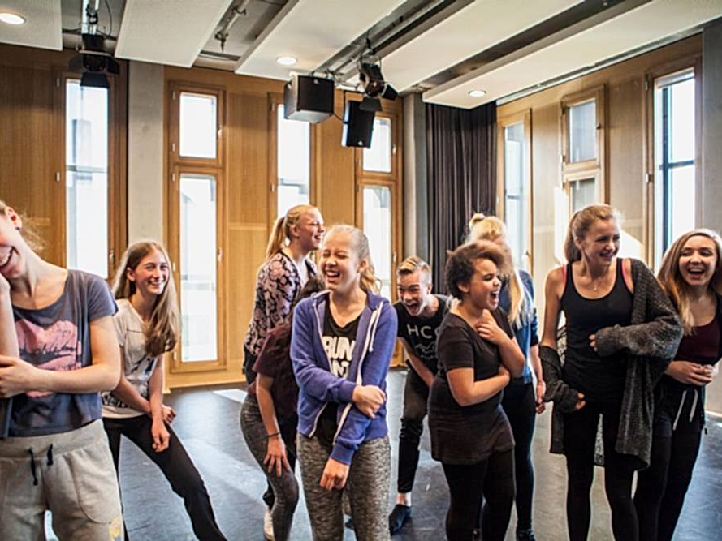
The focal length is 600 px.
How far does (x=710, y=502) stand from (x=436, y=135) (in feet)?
15.9

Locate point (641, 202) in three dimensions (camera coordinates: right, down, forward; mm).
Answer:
(2532, -617, 5406)

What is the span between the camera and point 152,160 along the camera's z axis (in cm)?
581

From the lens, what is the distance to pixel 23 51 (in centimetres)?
543

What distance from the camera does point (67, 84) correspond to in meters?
5.64

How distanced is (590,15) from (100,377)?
5.03m

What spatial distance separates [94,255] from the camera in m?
5.73

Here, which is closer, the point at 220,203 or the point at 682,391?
the point at 682,391

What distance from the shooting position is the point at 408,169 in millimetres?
7051

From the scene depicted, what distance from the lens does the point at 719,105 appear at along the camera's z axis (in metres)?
4.63

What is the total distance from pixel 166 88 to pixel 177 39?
4.50 ft

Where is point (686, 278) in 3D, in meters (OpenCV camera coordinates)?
(1.11, 0.03, 2.03)

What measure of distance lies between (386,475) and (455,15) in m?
3.52

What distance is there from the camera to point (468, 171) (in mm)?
7057

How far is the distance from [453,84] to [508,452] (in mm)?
4640

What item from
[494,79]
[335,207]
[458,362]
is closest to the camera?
[458,362]

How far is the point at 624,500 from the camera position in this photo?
191cm

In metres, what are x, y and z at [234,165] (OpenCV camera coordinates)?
(-1.30, -1.08, 6.22)

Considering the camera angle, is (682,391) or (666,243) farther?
(666,243)

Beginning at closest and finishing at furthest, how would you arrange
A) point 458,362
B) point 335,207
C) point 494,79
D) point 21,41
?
point 458,362 < point 21,41 < point 494,79 < point 335,207

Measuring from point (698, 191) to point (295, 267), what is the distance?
3.96 m

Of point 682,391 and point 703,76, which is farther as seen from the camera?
point 703,76

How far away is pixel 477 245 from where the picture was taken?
2008 mm
